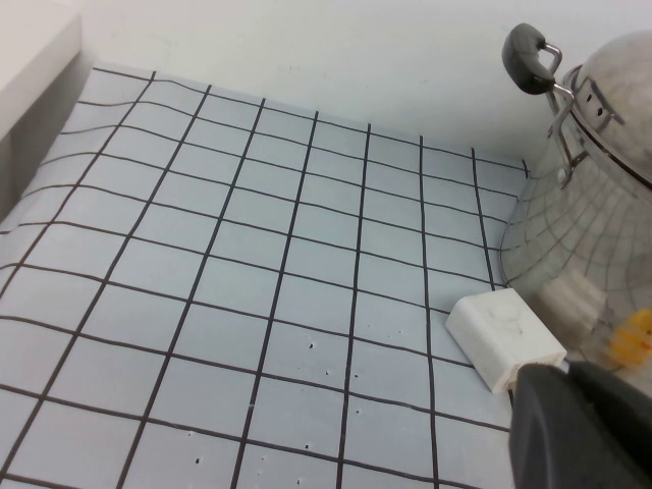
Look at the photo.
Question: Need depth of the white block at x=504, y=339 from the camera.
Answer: 13.8 inches.

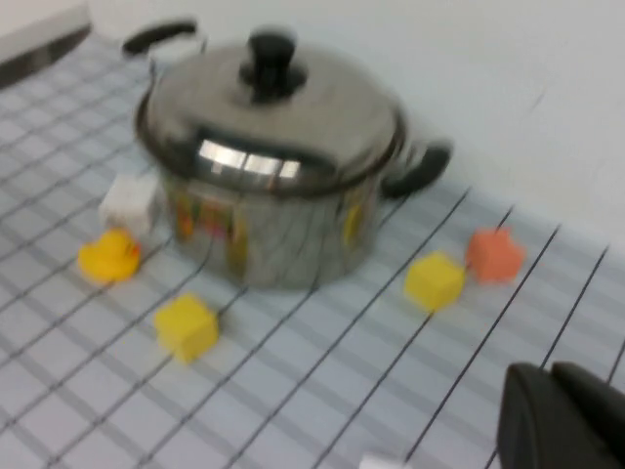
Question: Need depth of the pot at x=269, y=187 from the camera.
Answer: 16.9 inches.

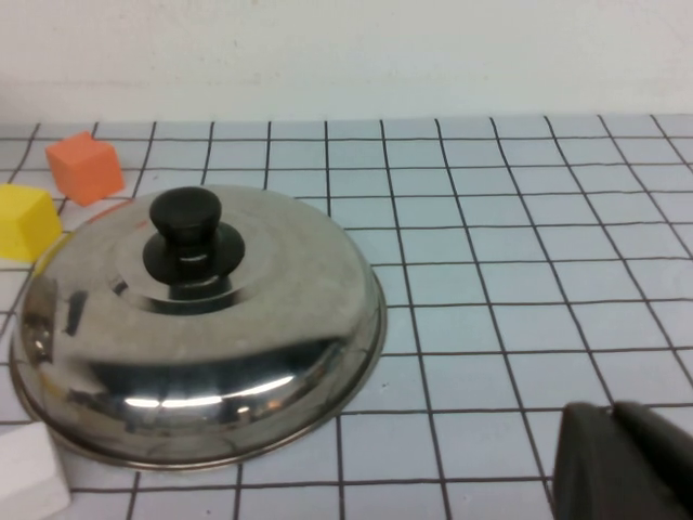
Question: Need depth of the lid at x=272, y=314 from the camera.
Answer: 13.5 inches.

